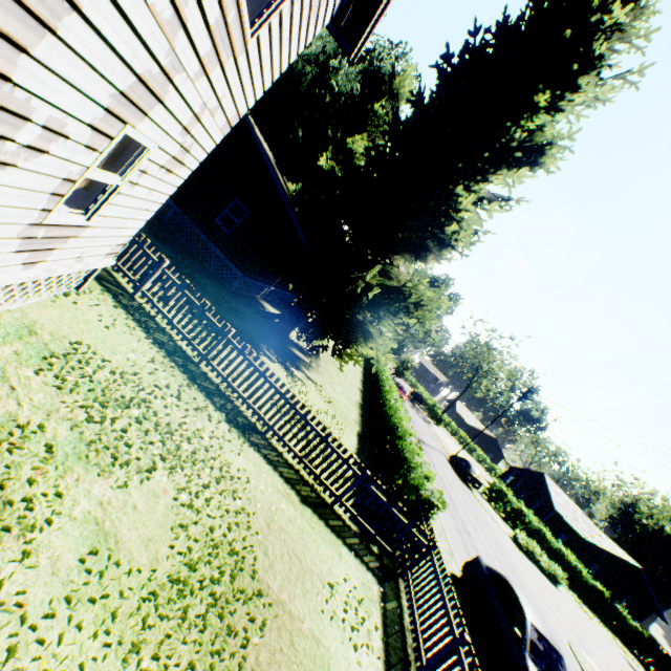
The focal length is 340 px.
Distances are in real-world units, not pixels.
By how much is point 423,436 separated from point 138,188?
32798 millimetres

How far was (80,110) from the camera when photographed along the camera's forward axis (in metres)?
3.19

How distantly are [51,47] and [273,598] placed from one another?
6.72m

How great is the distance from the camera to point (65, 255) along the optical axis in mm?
5242

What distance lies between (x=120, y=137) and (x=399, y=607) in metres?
9.97

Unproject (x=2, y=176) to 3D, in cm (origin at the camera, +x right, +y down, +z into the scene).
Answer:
(-304, -145, 306)

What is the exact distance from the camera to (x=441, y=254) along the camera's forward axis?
644 inches

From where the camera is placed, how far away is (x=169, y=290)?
28.9 feet

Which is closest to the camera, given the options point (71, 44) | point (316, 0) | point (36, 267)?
point (71, 44)

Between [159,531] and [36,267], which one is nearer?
[159,531]

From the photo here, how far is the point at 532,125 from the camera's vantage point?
14.9 metres

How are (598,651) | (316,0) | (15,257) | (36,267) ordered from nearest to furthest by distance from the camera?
(15,257), (36,267), (316,0), (598,651)

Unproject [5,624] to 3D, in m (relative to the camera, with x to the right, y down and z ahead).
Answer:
(-2.71, 2.38, 2.76)

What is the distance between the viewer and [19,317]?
5344mm

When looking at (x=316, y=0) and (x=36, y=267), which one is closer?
(x=36, y=267)

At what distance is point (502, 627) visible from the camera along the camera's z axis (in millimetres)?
8742

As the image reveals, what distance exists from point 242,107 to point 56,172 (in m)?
3.97

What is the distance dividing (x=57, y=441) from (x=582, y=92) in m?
22.1

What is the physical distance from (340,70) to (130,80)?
112 ft

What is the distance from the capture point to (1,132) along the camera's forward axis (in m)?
2.71

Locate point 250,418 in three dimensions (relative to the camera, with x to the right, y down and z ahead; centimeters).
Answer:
(-221, 216, 869)

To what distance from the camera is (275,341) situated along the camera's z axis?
16641mm

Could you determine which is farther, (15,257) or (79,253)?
(79,253)
